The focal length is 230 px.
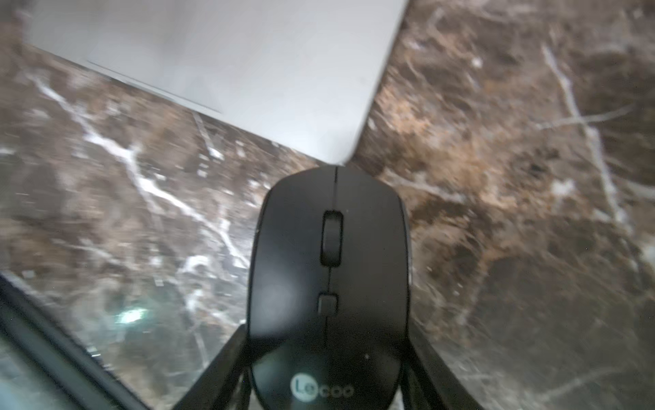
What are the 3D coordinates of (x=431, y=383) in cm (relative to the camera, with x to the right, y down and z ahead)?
(2.6, 4.2, 5.8)

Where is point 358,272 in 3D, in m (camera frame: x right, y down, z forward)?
(0.010, 0.021, 0.075)

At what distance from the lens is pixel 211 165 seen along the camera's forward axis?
15.7 cm

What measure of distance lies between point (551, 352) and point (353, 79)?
15.6 centimetres

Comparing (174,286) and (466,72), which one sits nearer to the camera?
(466,72)

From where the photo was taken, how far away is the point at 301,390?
0.073 metres

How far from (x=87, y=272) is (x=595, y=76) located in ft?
1.157

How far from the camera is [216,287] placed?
0.158m

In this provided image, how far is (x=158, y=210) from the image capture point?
172 millimetres

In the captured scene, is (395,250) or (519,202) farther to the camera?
(519,202)

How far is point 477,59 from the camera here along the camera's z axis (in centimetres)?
11.3

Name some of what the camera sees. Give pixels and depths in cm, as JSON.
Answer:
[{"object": "mouse", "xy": [330, 248], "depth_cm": 7.6}]

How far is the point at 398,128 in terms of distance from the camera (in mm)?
124

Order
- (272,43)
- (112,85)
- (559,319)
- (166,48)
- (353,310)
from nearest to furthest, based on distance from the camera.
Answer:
(353,310)
(559,319)
(272,43)
(166,48)
(112,85)

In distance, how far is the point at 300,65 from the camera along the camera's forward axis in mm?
130

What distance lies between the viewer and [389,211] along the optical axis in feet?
0.259

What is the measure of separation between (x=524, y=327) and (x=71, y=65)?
14.33 inches

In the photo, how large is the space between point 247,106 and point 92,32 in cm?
15.4
